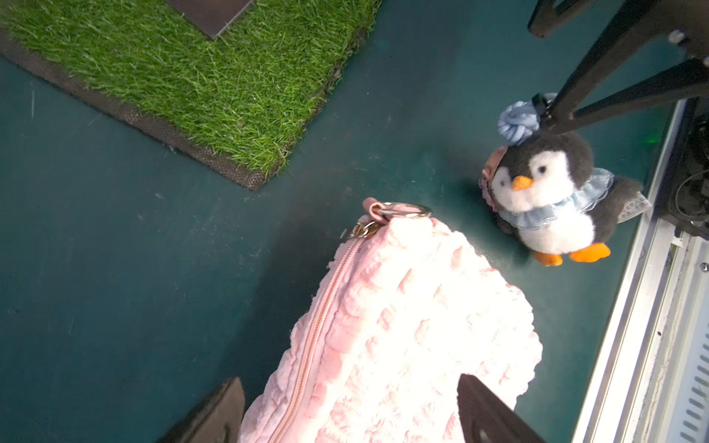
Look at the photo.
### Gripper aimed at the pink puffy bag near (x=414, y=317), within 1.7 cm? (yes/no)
no

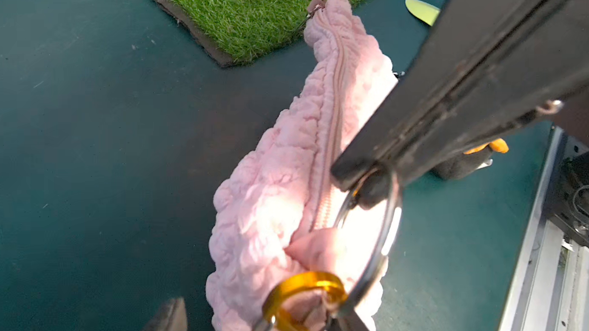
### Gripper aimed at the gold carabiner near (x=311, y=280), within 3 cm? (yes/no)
yes

